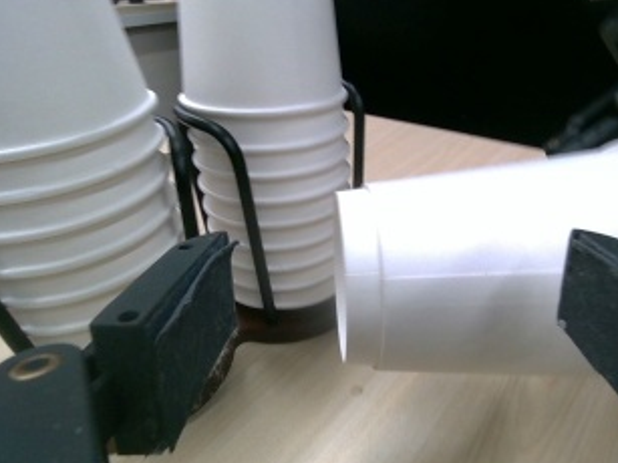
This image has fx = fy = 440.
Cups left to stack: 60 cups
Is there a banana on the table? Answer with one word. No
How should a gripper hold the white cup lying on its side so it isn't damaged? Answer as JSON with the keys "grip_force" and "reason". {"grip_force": "gentle", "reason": "the thin wall could crush or dent if squeezed hard"}
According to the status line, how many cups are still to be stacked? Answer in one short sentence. There are 60 cups left to stack.
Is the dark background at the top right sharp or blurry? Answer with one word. Blurry
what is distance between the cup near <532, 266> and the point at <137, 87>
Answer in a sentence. The point at <137, 87> lies at a distance from the cup near <532, 266> of about 0.158 m.
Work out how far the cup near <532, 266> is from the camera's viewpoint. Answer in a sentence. In camera coordinates, the cup near <532, 266> has a depth of 0.117 m.
